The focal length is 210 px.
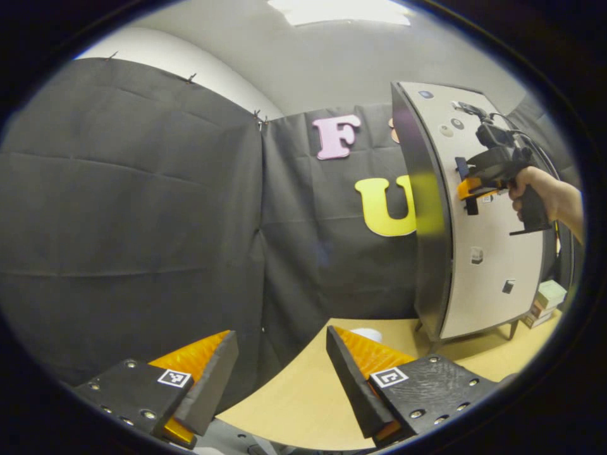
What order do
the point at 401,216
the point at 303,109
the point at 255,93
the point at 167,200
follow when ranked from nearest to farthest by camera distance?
1. the point at 167,200
2. the point at 401,216
3. the point at 255,93
4. the point at 303,109

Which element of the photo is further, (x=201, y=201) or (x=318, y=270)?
(x=318, y=270)

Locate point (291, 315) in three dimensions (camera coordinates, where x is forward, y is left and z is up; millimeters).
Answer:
(1070, 60, -576)

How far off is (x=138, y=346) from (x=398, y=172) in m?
1.498

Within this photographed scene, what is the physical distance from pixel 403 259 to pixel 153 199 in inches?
44.71

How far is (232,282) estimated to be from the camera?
0.915m

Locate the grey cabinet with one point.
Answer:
(485,265)

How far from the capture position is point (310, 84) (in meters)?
2.309

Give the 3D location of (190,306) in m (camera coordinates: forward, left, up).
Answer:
(0.674, 0.453, -0.373)

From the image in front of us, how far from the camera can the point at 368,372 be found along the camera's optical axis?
0.077 m

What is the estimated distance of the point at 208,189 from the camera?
0.870 metres

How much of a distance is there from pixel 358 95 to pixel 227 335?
3.558m

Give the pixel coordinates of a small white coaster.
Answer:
[366,333]

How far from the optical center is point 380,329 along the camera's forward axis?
765 millimetres

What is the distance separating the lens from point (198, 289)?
732 millimetres

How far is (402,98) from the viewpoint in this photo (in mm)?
482

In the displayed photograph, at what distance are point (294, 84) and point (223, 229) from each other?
9.187ft

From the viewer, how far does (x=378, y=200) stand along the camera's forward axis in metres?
0.986

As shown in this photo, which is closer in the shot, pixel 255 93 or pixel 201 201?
pixel 201 201

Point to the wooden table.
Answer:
(295, 405)
